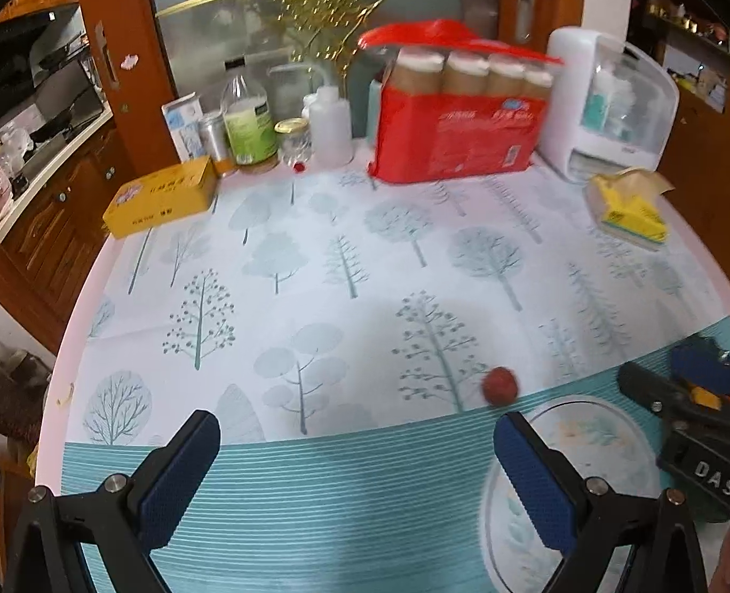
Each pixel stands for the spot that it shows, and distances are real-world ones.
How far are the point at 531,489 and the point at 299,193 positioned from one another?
44.3 cm

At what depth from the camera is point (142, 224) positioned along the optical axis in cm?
41.2

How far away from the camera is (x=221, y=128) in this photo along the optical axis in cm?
42.9

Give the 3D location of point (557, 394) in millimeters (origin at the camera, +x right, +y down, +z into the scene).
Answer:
(175, 85, 250)

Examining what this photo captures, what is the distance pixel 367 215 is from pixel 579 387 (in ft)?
1.021

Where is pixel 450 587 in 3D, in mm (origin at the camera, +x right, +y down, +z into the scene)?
(64, 204, 158)

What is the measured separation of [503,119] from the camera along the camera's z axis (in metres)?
0.382

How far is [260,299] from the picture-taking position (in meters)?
0.324

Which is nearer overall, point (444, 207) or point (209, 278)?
point (209, 278)

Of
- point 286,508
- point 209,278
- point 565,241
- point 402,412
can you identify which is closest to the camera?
point 286,508

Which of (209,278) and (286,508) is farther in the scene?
(209,278)

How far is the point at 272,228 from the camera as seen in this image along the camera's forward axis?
1.294 ft

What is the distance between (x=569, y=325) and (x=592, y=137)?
340 mm

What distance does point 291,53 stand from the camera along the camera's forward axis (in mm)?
443

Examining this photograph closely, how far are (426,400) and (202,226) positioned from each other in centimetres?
36.3

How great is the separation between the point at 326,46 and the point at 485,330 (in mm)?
515

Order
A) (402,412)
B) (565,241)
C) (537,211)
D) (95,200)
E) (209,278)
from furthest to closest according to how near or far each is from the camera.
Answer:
(95,200)
(537,211)
(565,241)
(209,278)
(402,412)

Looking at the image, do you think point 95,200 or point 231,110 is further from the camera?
point 95,200

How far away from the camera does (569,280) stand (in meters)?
0.336

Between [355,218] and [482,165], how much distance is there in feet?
0.729

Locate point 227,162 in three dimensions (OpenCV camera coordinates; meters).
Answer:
(-0.224, -0.225, 0.476)

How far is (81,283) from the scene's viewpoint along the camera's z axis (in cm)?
103.2

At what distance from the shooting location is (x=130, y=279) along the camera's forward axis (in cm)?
35.3
